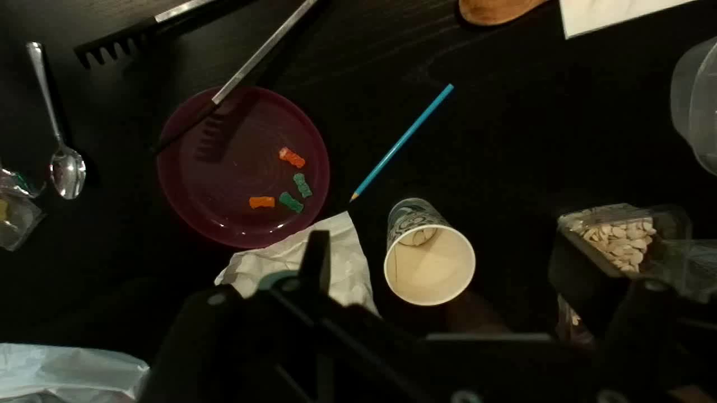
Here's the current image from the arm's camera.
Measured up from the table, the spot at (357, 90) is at 0.00 metres.
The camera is 0.46 metres above the table.
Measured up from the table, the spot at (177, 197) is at 0.02 metres.
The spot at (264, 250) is 0.02 metres above the table.
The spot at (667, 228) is 0.03 metres above the table.
